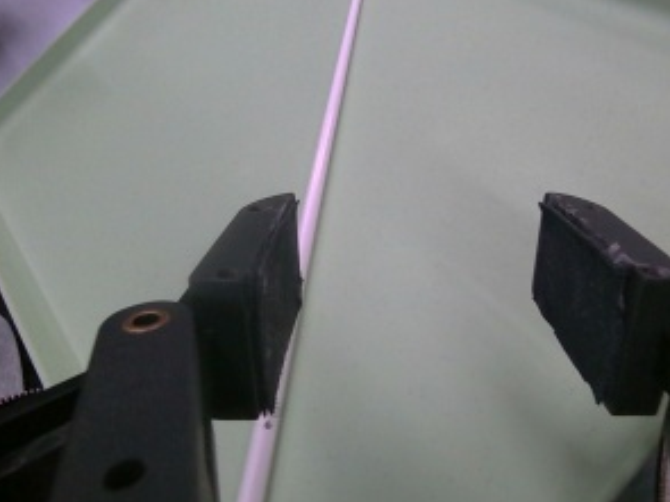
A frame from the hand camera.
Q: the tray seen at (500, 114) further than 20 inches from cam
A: No.
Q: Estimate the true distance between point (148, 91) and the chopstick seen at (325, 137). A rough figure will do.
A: About 5 inches, straight-line.
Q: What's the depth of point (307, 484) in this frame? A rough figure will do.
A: Roughly 6 inches from the viewpoint.
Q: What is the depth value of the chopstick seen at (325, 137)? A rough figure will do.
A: It's about 8 inches away.
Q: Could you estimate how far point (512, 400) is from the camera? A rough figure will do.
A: I'd say 5 inches.
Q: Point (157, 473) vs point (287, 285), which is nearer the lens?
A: It looks like point (157, 473) is nearer.
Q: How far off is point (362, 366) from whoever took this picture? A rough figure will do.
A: 6 inches from the camera.
